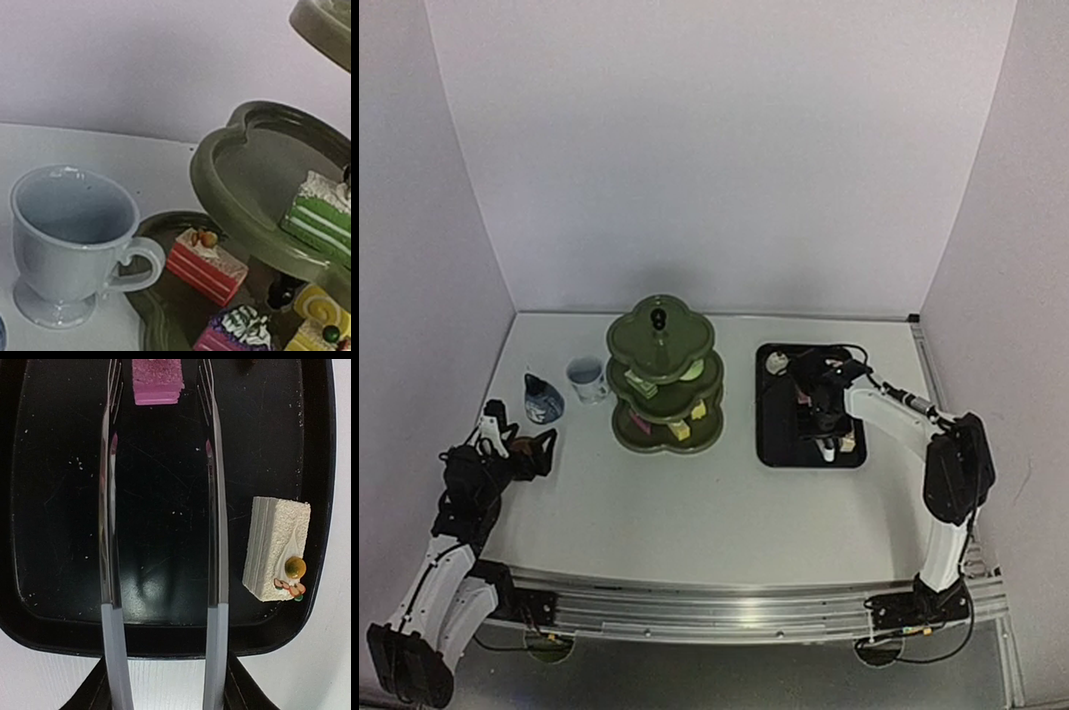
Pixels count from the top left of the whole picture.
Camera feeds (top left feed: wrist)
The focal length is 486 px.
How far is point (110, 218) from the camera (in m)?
0.343
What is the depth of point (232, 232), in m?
0.277
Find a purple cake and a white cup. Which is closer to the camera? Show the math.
Purple cake: at (242, 346), depth ≈ 35.0 cm
White cup: at (74, 248), depth ≈ 28.9 cm
Depths: 28.9 < 35.0
Closer to the camera: white cup
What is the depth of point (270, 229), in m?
0.272
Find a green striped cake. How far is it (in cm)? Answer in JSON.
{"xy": [340, 221], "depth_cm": 27.0}
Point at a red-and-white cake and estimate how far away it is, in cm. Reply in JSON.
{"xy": [205, 265], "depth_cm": 40.0}
